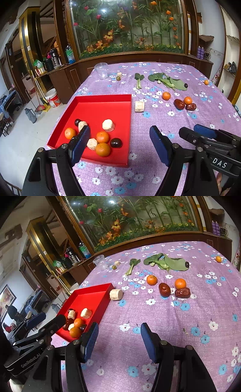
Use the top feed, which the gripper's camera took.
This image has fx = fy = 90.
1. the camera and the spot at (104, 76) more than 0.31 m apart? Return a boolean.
true
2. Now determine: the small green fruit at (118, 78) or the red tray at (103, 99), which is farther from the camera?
small green fruit
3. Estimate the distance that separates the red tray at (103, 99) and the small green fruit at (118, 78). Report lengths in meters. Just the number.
0.179
